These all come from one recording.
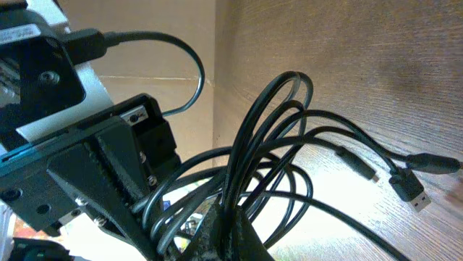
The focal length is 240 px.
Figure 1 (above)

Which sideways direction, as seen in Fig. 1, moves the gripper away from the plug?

left

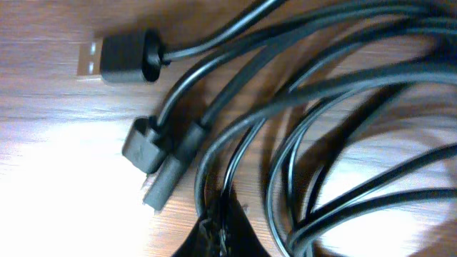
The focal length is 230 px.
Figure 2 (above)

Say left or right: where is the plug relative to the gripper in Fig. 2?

left

